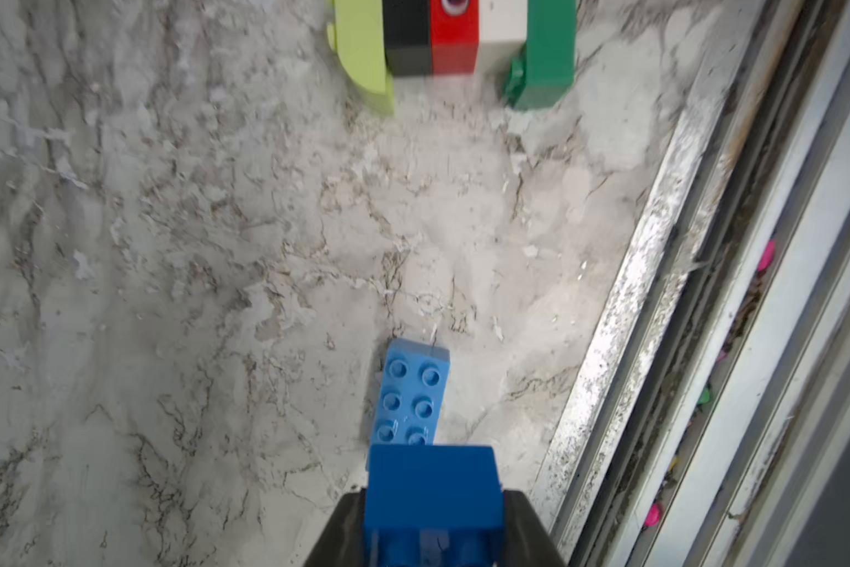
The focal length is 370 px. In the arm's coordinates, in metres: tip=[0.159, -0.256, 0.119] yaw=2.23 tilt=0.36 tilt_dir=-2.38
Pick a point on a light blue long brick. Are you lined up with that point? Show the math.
Light blue long brick: pixel (412, 395)
Going straight down, the gripper lands at: (425, 507)
Error right in the image ≈ -0.011 m
Error up in the image ≈ -0.006 m (measured parallel to the ground, though from here the point appears above the landing spot)
Image right, in the arm's axes = (cos(yaw), sin(yaw)) = (cos(2.23), sin(2.23)) = (-0.612, 0.790)
Image up, in the arm's axes = (-sin(yaw), cos(yaw)) = (-0.790, -0.612)
Move = error right × image right + error up × image up = -0.011 × (-0.612, 0.790) + (-0.006) × (-0.790, -0.612) = (0.011, -0.005) m
Target = tip + move = (0.159, -0.256) + (0.011, -0.005) = (0.170, -0.261) m
Length of the move = √(0.011² + (-0.005)²) = 0.012 m
Lined up (within 0.02 m)? 0.012 < 0.02, so yes
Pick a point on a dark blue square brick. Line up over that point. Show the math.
Dark blue square brick: pixel (432, 474)
Going straight down, the gripper lands at: (425, 507)
Error right in the image ≈ 0.002 m
Error up in the image ≈ 0.014 m
Image right, in the arm's axes = (cos(yaw), sin(yaw)) = (cos(2.23), sin(2.23)) = (-0.612, 0.790)
Image up, in the arm's axes = (-sin(yaw), cos(yaw)) = (-0.790, -0.612)
Move = error right × image right + error up × image up = 0.002 × (-0.612, 0.790) + 0.014 × (-0.790, -0.612) = (-0.012, -0.007) m
Target = tip + move = (0.159, -0.256) + (-0.012, -0.007) = (0.147, -0.263) m
Length of the move = √((-0.012)² + (-0.007)²) = 0.014 m
Lined up already (within 0.02 m)? 0.014 < 0.02, so yes
